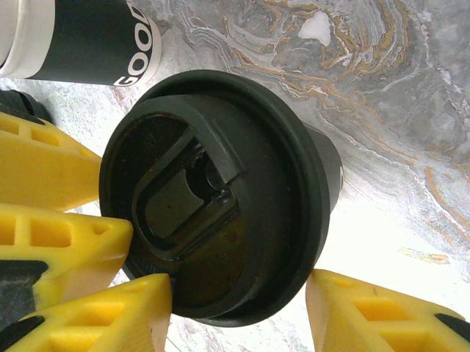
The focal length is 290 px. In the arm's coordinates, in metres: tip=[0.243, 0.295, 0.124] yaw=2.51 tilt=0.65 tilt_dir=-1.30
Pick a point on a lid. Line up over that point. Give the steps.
Lid: at (212, 198)
Spot straight below the gripper: (239, 284)
Gap right in the image ≈ -0.007 m
Gap up in the image ≈ 0.028 m
Image right, in the arm's axes = (cos(yaw), sin(yaw)) = (cos(2.51), sin(2.51)) = (-0.807, 0.590)
Image up, in the arm's axes = (-sin(yaw), cos(yaw)) = (-0.590, -0.807)
Move = gap right × image right + gap up × image up = -0.007 × (-0.807, 0.590) + 0.028 × (-0.590, -0.807) = (-0.011, -0.027) m
Goal = tip + move = (0.243, 0.295) + (-0.011, -0.027) = (0.232, 0.268) m
Length of the move = √((-0.011)² + (-0.027)²) = 0.029 m
Already lined up (within 0.02 m)? 0.029 ≥ 0.02, so no
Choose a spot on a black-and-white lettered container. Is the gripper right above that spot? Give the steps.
Black-and-white lettered container: at (81, 36)
Spot straight below the gripper: (239, 284)
Gap right in the image ≈ -0.127 m
Gap up in the image ≈ 0.120 m
Image right, in the arm's axes = (cos(yaw), sin(yaw)) = (cos(2.51), sin(2.51)) = (-0.807, 0.590)
Image up, in the arm's axes = (-sin(yaw), cos(yaw)) = (-0.590, -0.807)
Move = gap right × image right + gap up × image up = -0.127 × (-0.807, 0.590) + 0.120 × (-0.590, -0.807) = (0.032, -0.172) m
Goal = tip + move = (0.243, 0.295) + (0.032, -0.172) = (0.275, 0.123) m
Length of the move = √(0.032² + (-0.172)²) = 0.175 m
Lined up (within 0.02 m)? 0.175 ≥ 0.02, so no
